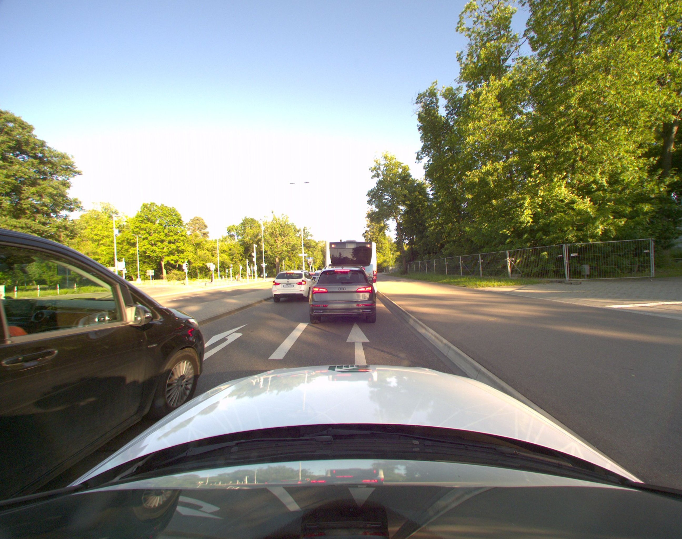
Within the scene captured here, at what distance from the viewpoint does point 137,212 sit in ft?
213

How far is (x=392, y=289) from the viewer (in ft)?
51.8

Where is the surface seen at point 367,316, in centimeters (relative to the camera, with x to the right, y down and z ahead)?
(61, 132, 708)

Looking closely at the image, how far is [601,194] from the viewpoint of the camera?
13.8m

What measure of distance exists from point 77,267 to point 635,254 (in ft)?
80.9

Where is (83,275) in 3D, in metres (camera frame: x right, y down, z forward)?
(-2.03, 0.06, 1.98)

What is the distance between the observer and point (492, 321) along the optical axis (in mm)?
5955

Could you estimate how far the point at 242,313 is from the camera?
9238mm

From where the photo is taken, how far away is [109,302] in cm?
207

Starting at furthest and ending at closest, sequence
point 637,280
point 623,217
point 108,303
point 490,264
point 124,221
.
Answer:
point 124,221 → point 490,264 → point 623,217 → point 637,280 → point 108,303

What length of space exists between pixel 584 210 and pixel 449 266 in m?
14.4

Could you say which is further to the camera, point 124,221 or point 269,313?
point 124,221

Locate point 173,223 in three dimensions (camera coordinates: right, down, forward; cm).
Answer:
(-4573, -1156, 6780)

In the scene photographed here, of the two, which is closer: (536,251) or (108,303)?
(108,303)

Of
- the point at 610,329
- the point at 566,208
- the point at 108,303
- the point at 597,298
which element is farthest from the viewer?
the point at 566,208

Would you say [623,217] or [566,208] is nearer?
[623,217]

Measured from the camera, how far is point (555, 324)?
17.6ft

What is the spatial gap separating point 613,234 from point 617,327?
11786 millimetres

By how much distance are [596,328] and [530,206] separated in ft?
46.7

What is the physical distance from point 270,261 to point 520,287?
74.6 m

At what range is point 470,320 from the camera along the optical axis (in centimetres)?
624

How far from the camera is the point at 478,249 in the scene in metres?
23.7

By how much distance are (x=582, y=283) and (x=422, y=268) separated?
28.0 meters
